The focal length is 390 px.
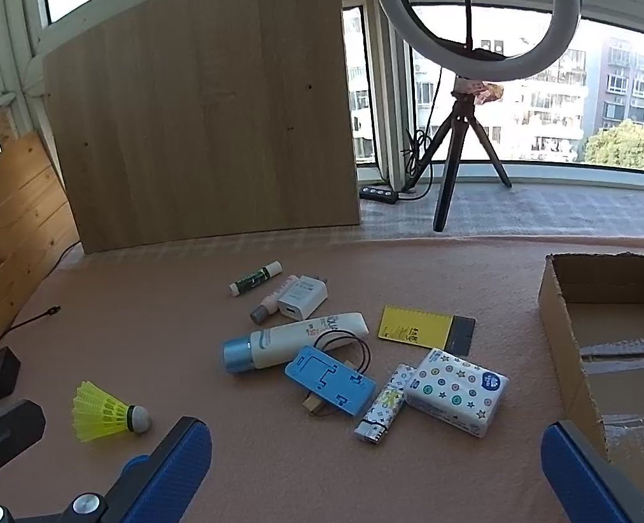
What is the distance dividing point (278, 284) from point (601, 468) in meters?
0.445

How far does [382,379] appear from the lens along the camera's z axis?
1.141 ft

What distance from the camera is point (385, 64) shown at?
0.527 meters

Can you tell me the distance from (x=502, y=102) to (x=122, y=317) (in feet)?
2.251

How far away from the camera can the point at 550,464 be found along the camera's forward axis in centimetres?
8.3

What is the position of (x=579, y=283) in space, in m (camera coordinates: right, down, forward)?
(0.272, 0.017, 0.354)

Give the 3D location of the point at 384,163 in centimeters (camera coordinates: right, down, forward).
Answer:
(10.2, -16.7, 64.2)

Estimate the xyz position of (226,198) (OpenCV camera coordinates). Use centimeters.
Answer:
(-14.9, -9.9, 59.4)

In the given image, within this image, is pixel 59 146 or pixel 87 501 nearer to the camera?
pixel 87 501

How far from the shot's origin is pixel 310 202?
0.574 meters

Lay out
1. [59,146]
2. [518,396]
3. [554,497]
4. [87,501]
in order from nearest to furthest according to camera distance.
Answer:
1. [87,501]
2. [554,497]
3. [518,396]
4. [59,146]

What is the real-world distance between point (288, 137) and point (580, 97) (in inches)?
19.92

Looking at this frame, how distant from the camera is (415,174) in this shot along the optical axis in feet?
1.990

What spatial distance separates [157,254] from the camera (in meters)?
0.624

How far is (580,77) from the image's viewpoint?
52.0 cm

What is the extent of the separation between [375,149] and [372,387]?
0.453m

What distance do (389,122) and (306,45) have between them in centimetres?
18.1

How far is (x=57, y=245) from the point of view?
27.74 inches

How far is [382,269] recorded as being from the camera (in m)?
0.479

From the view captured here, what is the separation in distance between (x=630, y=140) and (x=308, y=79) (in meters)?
0.597

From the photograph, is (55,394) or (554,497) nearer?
(554,497)

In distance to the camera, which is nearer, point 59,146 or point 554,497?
point 554,497

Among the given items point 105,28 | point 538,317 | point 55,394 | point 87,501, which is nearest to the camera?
point 87,501
